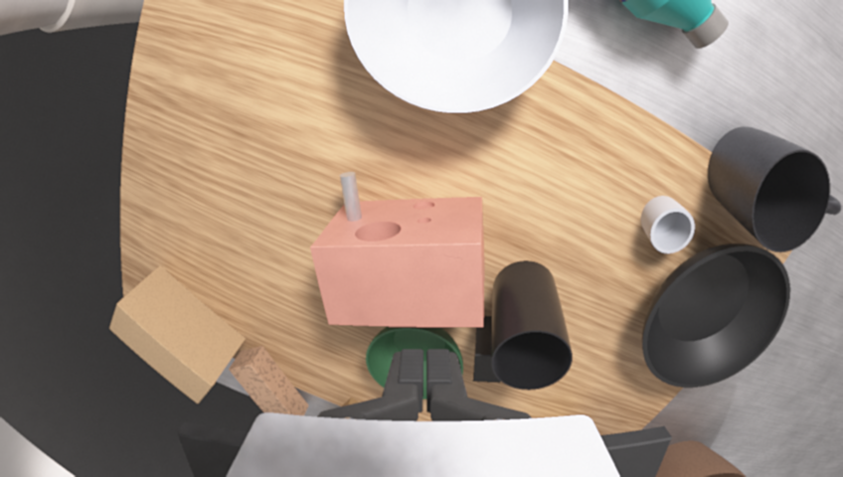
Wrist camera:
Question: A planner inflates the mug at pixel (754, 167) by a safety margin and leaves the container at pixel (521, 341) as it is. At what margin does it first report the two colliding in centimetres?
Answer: 14 centimetres

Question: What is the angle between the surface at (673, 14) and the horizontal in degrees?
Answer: 57 deg

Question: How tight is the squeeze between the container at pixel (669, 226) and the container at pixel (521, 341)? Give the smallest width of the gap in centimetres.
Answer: 8 centimetres

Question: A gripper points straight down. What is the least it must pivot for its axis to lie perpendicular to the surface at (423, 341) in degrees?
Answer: 0 deg

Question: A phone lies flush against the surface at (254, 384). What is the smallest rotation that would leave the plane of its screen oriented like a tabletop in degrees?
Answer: 0 deg

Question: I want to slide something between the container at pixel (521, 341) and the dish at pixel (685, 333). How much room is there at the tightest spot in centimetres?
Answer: 7 centimetres

